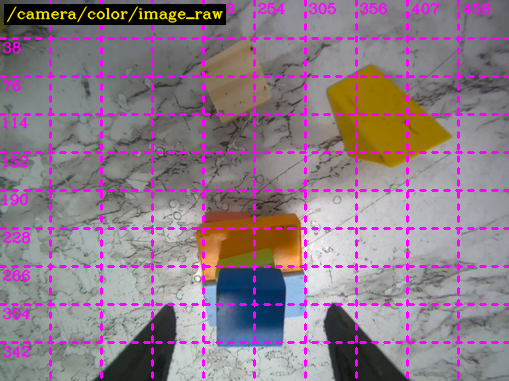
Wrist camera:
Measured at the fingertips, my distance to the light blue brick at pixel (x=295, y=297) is 4.4 cm.
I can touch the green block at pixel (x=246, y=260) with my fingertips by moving 0.0 cm to the right, 0.9 cm up and 2.4 cm forward.
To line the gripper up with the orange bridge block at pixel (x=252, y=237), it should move 0.3 cm to the right and 1.6 cm up.
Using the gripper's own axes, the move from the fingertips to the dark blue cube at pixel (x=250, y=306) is 0.2 cm to the right, 0.6 cm up and 0.1 cm forward.
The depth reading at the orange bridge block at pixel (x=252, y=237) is 11.7 cm.
